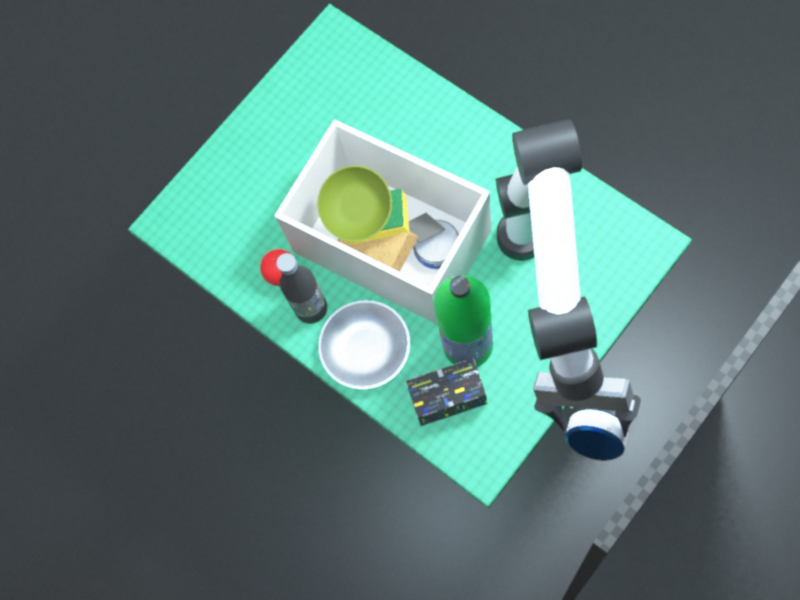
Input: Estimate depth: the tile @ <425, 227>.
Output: 6.5 feet
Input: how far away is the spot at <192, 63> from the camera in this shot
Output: 9.9 feet
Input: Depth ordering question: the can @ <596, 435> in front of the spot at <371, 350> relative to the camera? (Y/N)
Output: Y
